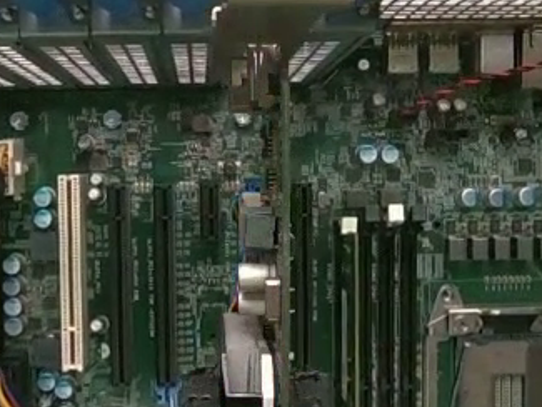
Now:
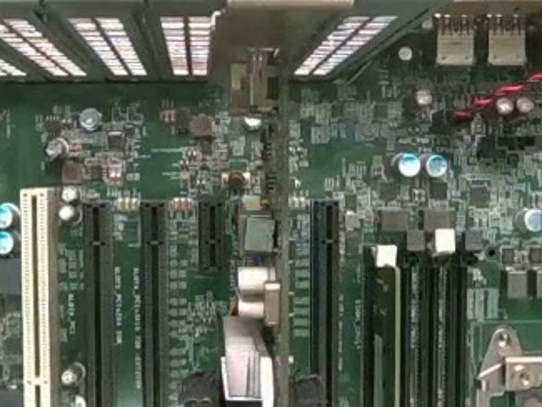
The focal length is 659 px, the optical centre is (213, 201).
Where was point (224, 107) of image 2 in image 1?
[222, 107]
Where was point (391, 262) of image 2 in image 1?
[353, 230]
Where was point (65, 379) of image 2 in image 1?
[94, 327]
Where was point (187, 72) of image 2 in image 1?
[189, 81]
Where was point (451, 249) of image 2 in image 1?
[401, 219]
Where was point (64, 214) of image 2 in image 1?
[92, 195]
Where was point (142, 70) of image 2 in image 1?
[154, 80]
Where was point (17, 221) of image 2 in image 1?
[54, 201]
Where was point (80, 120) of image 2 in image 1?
[104, 120]
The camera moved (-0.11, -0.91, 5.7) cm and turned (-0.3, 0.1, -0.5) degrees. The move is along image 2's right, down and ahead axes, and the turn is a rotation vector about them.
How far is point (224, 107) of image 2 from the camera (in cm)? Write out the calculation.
In image 1: (222, 107)
Lens distortion: small
With the camera's turn undone = (222, 107) rotated by (0.3, -0.1, 0.5) degrees = (222, 104)
Disparity in y = 104 - 107 = -3 px, too small to triangulate
Depth by eye ≈ 23.5 cm
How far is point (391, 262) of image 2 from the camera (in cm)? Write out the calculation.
In image 1: (353, 230)
Lens distortion: small
With the camera's turn undone = (353, 230) rotated by (0.3, -0.1, 0.5) degrees = (352, 228)
Disparity in x = 352 - 391 = -39 px
Pixels from centre = 352 - 213 = 139 px
Depth = (focal length * move right - pixels from centre * move ahead) / disparity = (659 * (-0.11) - 139 * 5.7) / (-39) = (-72.49 - 792.3) / (-39) = -864.79 / (-39) = 22.2 cm
